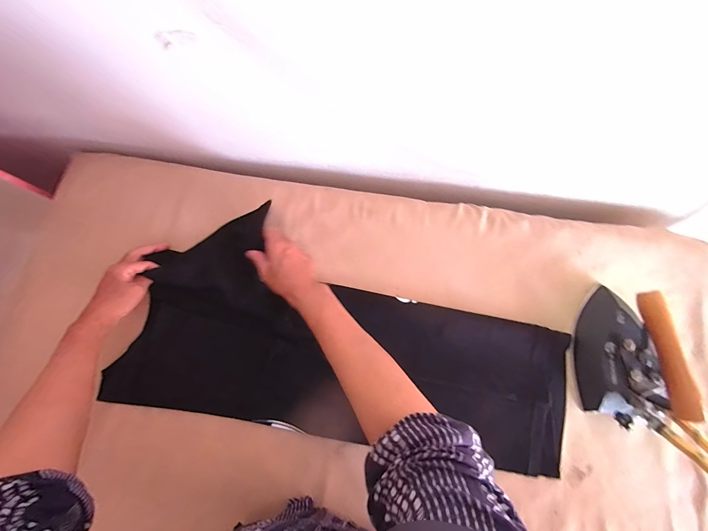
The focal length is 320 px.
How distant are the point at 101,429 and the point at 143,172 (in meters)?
0.434

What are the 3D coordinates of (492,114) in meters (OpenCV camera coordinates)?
(0.311, -0.337, 0.716)

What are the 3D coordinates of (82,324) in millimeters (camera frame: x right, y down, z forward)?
(-359, 78, 422)

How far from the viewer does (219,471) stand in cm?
48.0

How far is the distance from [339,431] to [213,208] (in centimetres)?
43.5

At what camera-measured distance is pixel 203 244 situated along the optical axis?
0.540 m

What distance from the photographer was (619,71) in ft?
1.821

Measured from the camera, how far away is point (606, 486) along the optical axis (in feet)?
1.569

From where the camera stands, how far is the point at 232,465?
1.586ft

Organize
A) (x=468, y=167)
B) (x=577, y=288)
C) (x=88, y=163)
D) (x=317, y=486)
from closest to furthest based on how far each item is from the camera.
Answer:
1. (x=317, y=486)
2. (x=577, y=288)
3. (x=88, y=163)
4. (x=468, y=167)

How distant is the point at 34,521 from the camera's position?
0.258m

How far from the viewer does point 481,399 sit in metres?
0.496

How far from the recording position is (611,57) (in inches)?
22.13

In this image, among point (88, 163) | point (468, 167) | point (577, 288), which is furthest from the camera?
point (468, 167)

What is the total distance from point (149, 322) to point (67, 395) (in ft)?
0.561

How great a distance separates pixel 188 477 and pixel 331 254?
39.6 centimetres

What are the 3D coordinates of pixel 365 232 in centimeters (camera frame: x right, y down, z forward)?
(1.9, -5.8, 55.8)

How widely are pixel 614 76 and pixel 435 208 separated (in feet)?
1.279

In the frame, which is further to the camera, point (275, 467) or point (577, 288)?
point (577, 288)

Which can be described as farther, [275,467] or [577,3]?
[577,3]

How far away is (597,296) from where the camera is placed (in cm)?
53.9

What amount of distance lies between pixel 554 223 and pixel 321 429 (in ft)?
1.747

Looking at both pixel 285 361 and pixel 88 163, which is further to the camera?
pixel 88 163
